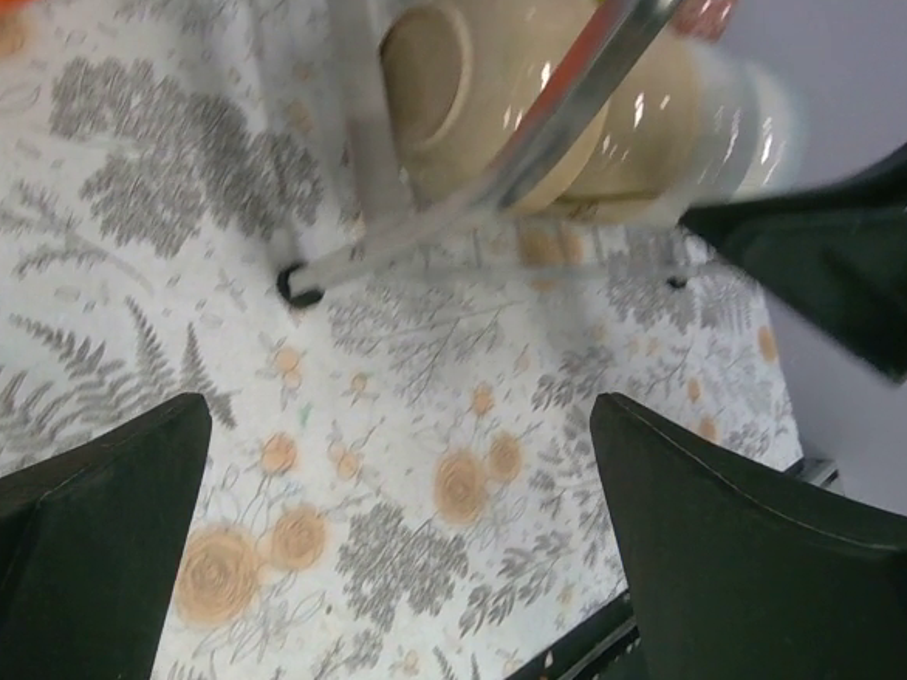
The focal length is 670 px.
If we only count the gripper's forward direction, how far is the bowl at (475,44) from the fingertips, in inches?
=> That'd be 6.9 inches.
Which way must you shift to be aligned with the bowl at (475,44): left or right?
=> right
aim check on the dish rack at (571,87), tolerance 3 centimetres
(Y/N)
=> N
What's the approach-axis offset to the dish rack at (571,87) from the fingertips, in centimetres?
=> Something like 9.6 centimetres.
